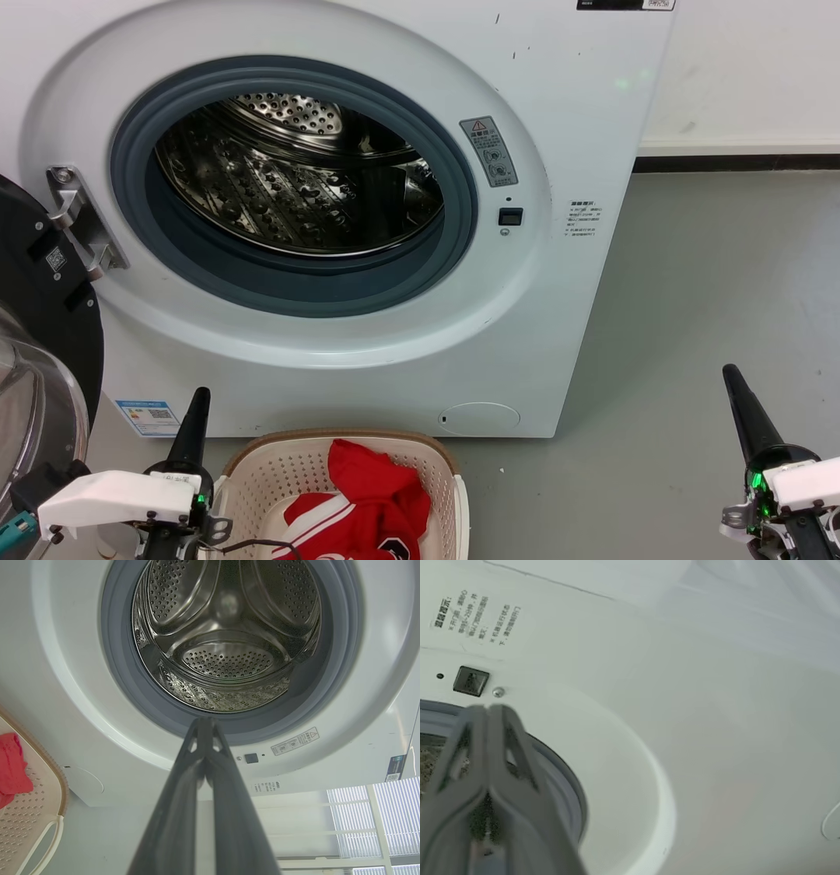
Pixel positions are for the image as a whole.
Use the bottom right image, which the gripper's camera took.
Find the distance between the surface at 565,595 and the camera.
around 27.9 centimetres

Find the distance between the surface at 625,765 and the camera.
around 42.8 centimetres

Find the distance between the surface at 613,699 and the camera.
around 34.5 centimetres

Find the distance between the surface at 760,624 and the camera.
around 36.6 centimetres

